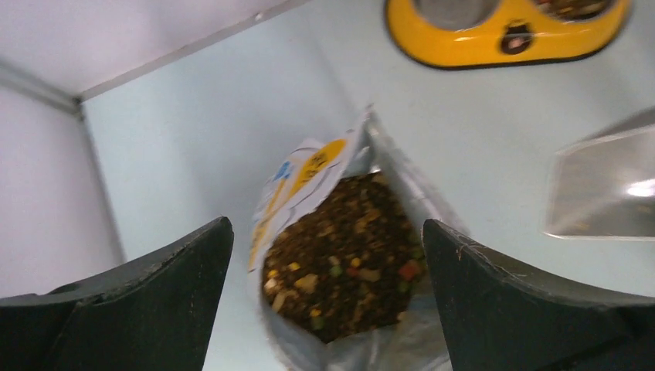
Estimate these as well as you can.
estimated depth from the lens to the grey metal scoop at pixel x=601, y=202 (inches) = 7
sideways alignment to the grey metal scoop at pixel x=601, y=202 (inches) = right 6
